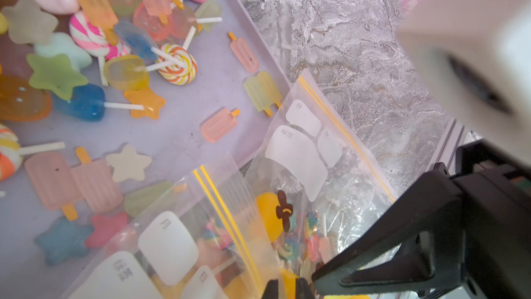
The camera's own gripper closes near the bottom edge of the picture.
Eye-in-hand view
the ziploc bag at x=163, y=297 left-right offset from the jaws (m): 0.050 to the left
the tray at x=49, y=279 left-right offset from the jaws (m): 0.118 to the left
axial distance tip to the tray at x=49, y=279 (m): 0.007
